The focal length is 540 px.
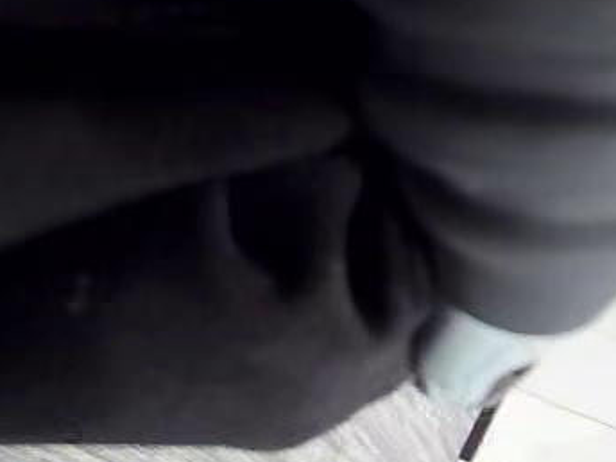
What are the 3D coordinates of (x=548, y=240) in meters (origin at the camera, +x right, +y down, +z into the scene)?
(0.028, 0.001, 0.067)

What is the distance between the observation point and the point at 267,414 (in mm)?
78

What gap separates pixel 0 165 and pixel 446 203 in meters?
0.057

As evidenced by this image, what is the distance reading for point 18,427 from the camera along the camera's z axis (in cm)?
7.4

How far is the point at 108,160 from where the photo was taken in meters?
0.071

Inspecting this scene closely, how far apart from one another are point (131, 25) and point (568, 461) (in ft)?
7.910

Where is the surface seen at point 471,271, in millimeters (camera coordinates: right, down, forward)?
(21, 5, 72)

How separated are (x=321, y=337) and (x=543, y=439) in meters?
2.406

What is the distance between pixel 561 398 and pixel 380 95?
2.470m

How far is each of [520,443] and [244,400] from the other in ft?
7.888

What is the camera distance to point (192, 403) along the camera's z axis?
0.245 feet

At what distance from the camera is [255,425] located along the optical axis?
7.9 cm

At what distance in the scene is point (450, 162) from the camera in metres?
0.064

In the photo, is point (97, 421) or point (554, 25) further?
point (97, 421)

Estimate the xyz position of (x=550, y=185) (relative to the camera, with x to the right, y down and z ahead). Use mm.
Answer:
(26, -5, 62)

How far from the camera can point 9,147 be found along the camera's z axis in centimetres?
7.0

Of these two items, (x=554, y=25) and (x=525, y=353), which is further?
(x=525, y=353)

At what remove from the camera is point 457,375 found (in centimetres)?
8.4

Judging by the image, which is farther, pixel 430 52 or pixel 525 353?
pixel 525 353

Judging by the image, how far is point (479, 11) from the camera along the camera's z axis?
5.4 cm
